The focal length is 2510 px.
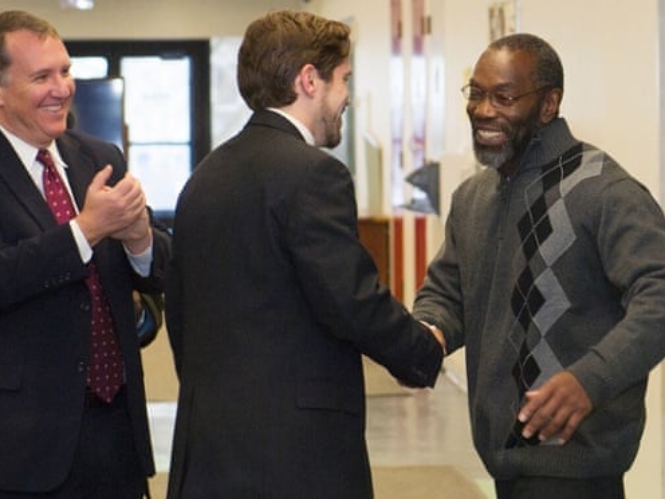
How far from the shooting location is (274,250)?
176 inches

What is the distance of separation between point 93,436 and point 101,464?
2.6 inches

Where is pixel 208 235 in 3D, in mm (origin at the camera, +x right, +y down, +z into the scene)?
(-226, -26, 4568)

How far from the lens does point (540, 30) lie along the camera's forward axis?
10427mm

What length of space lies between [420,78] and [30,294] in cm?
1089

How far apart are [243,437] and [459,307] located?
2.95 ft

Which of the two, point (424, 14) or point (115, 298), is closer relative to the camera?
point (115, 298)

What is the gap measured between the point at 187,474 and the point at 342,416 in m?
0.32

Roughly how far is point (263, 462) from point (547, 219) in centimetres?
71

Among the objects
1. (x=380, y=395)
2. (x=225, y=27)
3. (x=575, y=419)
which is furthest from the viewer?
(x=225, y=27)

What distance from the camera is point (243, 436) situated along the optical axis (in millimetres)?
4526

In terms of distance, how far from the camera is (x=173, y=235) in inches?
187

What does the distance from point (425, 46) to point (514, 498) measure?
1052 cm

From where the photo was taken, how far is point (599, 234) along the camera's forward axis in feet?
14.9

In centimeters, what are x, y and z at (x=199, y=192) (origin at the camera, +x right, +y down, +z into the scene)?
(-25, -11, 464)

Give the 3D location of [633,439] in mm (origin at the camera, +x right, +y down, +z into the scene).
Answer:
(559, 352, 4670)

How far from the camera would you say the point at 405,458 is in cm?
1103

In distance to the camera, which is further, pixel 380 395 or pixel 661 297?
pixel 380 395

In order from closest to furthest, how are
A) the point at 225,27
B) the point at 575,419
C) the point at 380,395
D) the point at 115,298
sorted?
the point at 575,419, the point at 115,298, the point at 380,395, the point at 225,27

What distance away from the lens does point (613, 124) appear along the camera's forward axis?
8616 millimetres

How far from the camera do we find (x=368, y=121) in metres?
19.6

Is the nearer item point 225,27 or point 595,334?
point 595,334

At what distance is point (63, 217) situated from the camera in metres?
5.13
